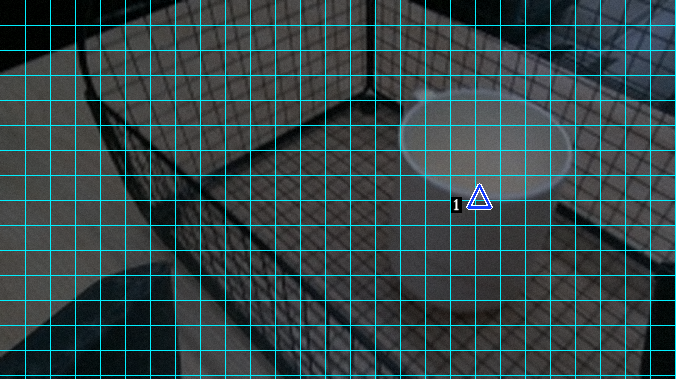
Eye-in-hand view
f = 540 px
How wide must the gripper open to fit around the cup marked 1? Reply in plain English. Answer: 7.2 cm, roughly.
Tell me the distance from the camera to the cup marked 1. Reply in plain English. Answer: The depth is 22.6 cm.
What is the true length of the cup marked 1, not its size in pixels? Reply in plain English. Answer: It measures roughly 11.4 cm.
